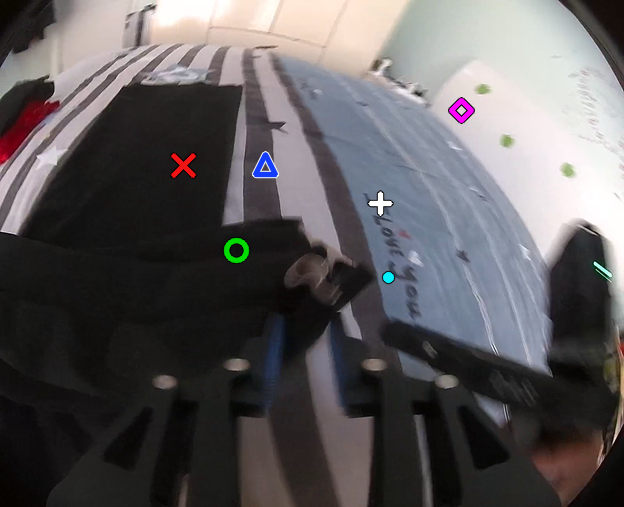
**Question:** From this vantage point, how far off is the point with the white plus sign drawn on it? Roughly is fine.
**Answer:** 34 centimetres.

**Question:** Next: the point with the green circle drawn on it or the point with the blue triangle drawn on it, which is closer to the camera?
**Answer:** The point with the green circle drawn on it.

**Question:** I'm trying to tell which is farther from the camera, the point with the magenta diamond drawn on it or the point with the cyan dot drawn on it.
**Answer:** The point with the magenta diamond drawn on it.

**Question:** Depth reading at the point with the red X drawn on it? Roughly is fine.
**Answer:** 24 centimetres.

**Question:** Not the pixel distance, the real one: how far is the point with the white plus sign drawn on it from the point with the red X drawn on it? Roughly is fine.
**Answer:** 28 centimetres.

